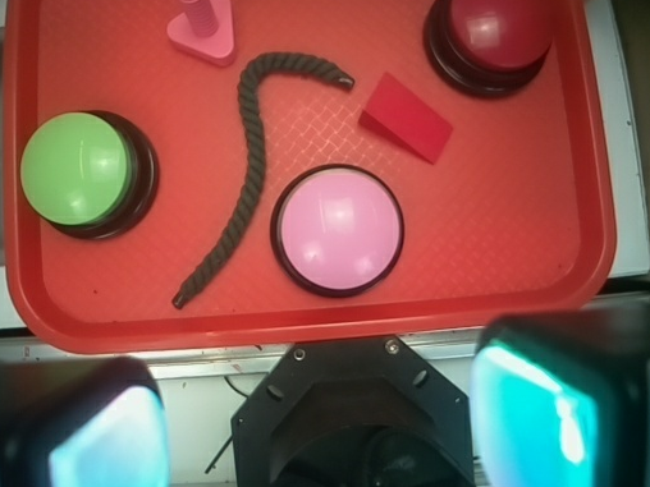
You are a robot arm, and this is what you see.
Q1. bolt visible? Return a boolean.
A1. True

Q2. The surface at (67, 169) — depth?
A2. 25.7 centimeters.

Q3. In this photo, does the pink button lie less than 30 centimeters from the point the shot was taken from? Return a boolean. It may not be in the frame, in which case answer "none".
A3. True

